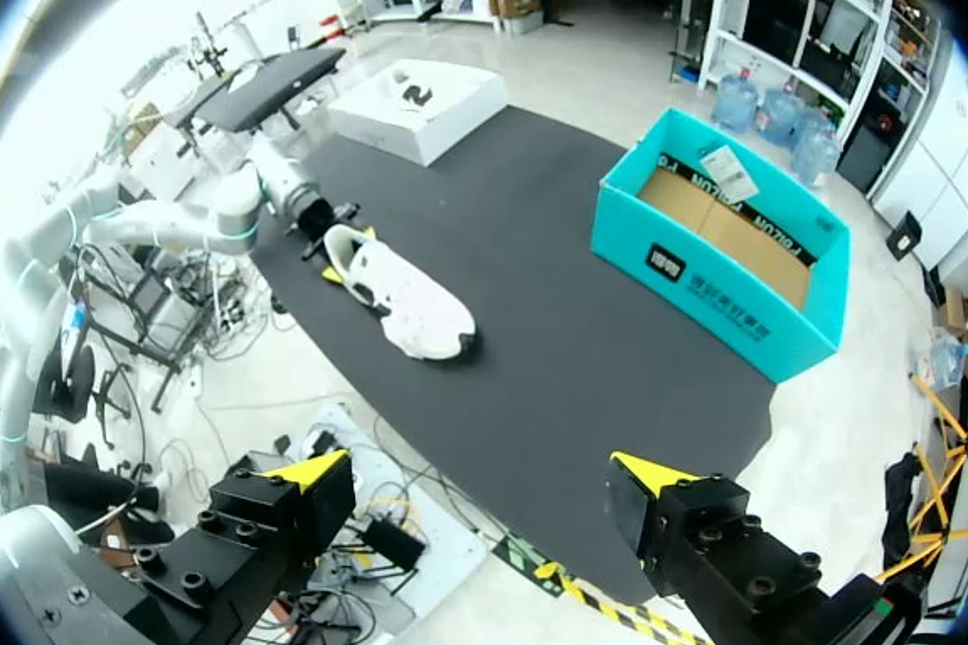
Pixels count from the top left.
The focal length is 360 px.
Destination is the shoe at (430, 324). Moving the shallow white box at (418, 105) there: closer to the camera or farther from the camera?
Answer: Closer.
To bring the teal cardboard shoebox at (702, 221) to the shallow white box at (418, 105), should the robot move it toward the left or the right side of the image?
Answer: Left.
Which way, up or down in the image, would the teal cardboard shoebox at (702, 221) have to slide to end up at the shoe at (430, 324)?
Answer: Down.
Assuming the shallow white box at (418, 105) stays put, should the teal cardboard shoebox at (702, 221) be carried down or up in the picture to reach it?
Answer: Up.
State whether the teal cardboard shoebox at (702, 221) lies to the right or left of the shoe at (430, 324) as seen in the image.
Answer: Right.
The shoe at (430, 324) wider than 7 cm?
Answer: Yes.
